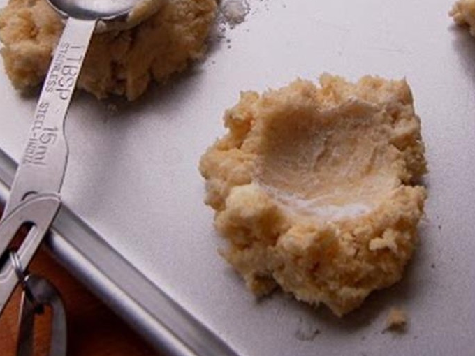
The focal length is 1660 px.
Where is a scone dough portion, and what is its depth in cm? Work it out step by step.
Position in the image: (320, 187)
Edge pixels: (286, 292), (353, 83)
Size in the image = sqrt((353 - 286)^2 + (292 - 83)^2) = 219 px
Real size: about 6.7 cm
Depth = focal length * real size / size in the image = 1660 * 6.7 / 219 = 50.8 cm
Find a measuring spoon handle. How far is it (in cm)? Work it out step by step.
Position in the image: (52, 119)
Edge pixels: (4, 215), (81, 18)
Size in the image = sqrt((81 - 4)^2 + (215 - 18)^2) = 212 px
Real size: about 6.6 cm
Depth = focal length * real size / size in the image = 1660 * 6.6 / 212 = 51.7 cm
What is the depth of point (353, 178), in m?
0.517
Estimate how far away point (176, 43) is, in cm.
54.7
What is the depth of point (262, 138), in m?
0.515
